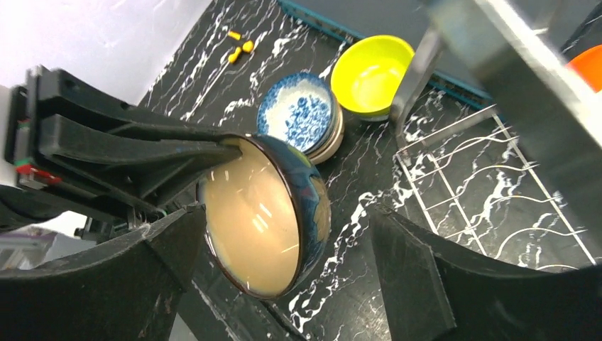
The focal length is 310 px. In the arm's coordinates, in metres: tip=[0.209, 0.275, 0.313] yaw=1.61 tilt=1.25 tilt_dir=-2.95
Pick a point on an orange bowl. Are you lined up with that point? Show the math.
Orange bowl: at (586, 63)
Spot straight below the gripper: (320, 225)
Error right in the image ~ 0.213 m
Error up in the image ~ 0.153 m
Image right, in the arm's axes = (cos(yaw), sin(yaw)) = (cos(1.61), sin(1.61)) = (-0.039, 0.999)
Image up, in the arm's axes = (-sin(yaw), cos(yaw)) = (-0.999, -0.039)
Move = error right * image right + error up * image up = 0.213 * (-0.039, 0.999) + 0.153 * (-0.999, -0.039) = (-0.161, 0.207) m
Goal = tip + move = (0.209, 0.275) + (-0.161, 0.207) = (0.048, 0.482) m
Distance to move = sqrt((-0.161)**2 + 0.207**2) = 0.262 m
Lined up (within 0.02 m)? 0.262 >= 0.02, so no
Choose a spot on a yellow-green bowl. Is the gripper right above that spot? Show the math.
Yellow-green bowl: at (373, 64)
Spot straight below the gripper: (320, 225)
Error right in the image ~ 0.015 m
Error up in the image ~ 0.261 m
Image right, in the arm's axes = (cos(yaw), sin(yaw)) = (cos(1.61), sin(1.61)) = (-0.039, 0.999)
Image up, in the arm's axes = (-sin(yaw), cos(yaw)) = (-0.999, -0.039)
Move = error right * image right + error up * image up = 0.015 * (-0.039, 0.999) + 0.261 * (-0.999, -0.039) = (-0.261, 0.005) m
Goal = tip + move = (0.209, 0.275) + (-0.261, 0.005) = (-0.052, 0.280) m
Distance to move = sqrt((-0.261)**2 + 0.005**2) = 0.261 m
Lined up (within 0.02 m)? 0.261 >= 0.02, so no
